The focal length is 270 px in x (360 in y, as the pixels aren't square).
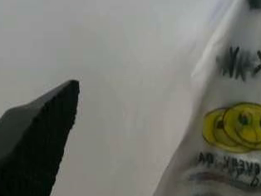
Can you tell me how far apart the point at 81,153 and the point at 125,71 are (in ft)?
0.414

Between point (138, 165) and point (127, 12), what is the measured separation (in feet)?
0.643

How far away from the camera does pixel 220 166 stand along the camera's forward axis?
1.533ft

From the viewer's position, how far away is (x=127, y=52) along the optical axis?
1.415 ft

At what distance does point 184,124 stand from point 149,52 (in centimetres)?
11.2

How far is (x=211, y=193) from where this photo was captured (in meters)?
0.481

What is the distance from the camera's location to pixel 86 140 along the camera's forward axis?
45.8 centimetres

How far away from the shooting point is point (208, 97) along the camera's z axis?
0.440 metres

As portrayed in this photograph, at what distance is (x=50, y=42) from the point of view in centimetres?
42.3

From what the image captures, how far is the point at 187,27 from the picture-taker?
42.7 cm

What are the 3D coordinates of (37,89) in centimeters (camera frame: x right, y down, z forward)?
(-14.1, -1.0, 43.7)

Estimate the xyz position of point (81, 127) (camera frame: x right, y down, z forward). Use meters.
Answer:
(-0.077, 0.036, 0.452)

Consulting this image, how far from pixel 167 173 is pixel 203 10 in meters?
0.218

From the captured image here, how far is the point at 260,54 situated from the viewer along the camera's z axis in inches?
16.57

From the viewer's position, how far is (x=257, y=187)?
0.456 meters

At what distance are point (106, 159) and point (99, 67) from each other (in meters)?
0.118

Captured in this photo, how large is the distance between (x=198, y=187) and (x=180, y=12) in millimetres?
234

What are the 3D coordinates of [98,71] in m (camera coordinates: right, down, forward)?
(-0.048, -0.031, 0.435)
